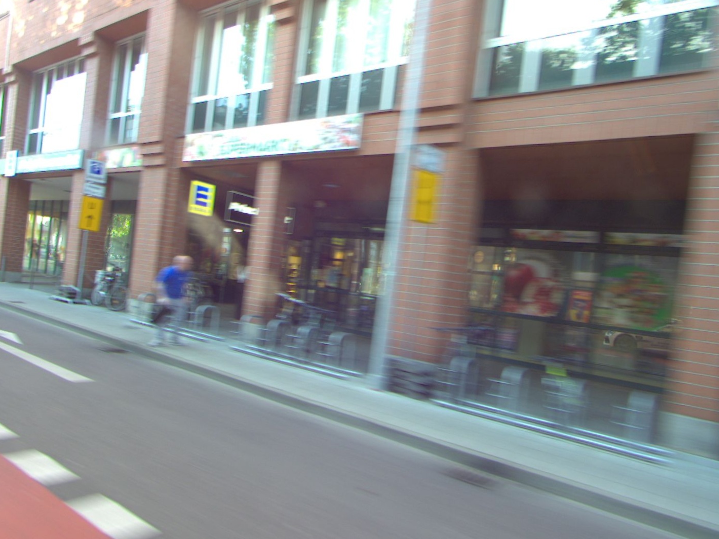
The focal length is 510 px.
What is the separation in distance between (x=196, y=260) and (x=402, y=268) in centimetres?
1399

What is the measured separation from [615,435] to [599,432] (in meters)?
0.19

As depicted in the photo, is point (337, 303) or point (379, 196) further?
point (337, 303)

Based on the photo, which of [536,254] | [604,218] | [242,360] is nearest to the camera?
[242,360]

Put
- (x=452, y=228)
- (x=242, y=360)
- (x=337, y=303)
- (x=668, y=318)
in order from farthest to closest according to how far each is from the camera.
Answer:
(x=337, y=303)
(x=668, y=318)
(x=242, y=360)
(x=452, y=228)

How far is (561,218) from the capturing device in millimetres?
11039

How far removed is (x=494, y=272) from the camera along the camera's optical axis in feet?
47.9

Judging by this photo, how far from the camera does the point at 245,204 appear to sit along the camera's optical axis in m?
14.2

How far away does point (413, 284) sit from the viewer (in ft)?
26.5

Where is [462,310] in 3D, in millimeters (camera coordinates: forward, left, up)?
(8132, -1619, -633)

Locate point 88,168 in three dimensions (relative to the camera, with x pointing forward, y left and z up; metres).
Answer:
(13.29, 7.31, 2.61)

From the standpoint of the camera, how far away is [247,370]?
7821mm

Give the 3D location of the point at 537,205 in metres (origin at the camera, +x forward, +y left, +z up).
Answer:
(11.34, -3.82, 1.31)

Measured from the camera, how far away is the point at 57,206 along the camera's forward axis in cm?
2387

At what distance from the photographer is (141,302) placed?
11.0 m

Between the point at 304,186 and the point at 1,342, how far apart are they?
7.24 metres

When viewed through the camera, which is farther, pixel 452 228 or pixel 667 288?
pixel 667 288

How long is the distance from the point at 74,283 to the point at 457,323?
455 inches

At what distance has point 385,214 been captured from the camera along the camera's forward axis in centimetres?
1346

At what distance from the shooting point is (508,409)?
673cm

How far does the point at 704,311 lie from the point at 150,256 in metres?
10.9

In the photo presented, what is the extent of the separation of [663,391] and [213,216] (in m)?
10.8

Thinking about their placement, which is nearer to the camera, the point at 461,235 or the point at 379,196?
the point at 461,235
